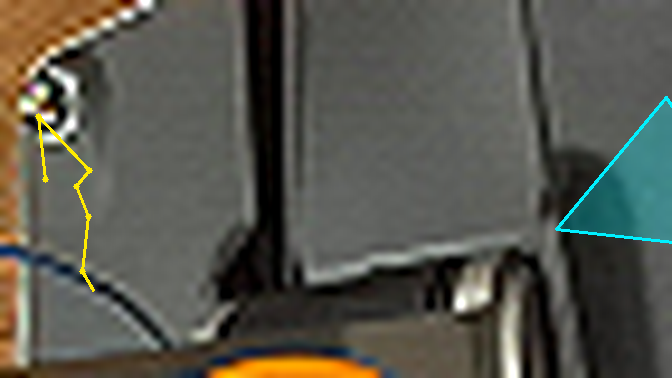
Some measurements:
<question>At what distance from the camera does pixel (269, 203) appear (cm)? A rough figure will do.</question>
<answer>About 56 centimetres.</answer>
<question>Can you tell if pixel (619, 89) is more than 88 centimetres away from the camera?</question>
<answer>no</answer>
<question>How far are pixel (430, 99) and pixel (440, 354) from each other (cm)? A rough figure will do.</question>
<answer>The distance is about 24 centimetres.</answer>
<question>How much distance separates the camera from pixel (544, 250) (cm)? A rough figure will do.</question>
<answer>I'd say 38 centimetres.</answer>
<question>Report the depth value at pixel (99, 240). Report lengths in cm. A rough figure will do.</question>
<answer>About 62 centimetres from the camera.</answer>
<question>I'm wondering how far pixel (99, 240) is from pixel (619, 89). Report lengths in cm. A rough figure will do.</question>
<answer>The distance is about 38 centimetres.</answer>
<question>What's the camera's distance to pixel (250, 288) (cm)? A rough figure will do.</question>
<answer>I'd say 53 centimetres.</answer>
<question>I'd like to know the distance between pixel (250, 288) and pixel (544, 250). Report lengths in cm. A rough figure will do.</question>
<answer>Around 21 centimetres.</answer>
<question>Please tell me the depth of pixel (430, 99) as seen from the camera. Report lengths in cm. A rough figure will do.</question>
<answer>About 53 centimetres from the camera.</answer>
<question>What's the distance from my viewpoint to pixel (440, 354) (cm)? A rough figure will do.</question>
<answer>About 33 centimetres from the camera.</answer>
